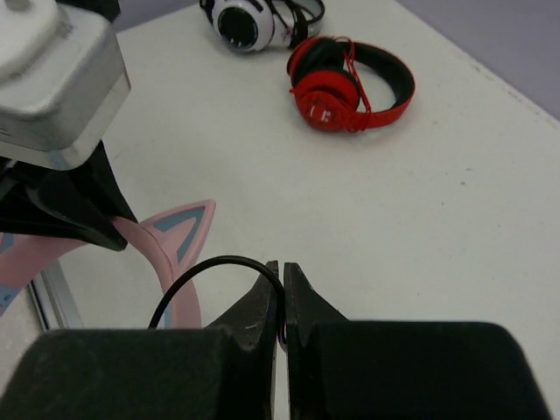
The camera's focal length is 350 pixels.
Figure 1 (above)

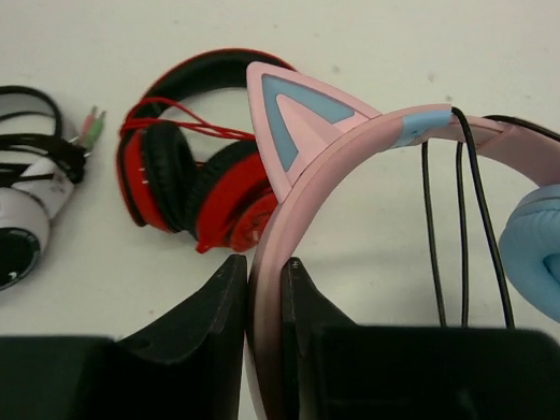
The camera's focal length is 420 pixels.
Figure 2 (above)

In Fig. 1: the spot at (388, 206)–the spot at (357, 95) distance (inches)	6
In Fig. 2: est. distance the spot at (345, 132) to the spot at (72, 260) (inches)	12
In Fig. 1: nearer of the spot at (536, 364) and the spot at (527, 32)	spot at (536, 364)
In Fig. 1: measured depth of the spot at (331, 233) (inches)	17
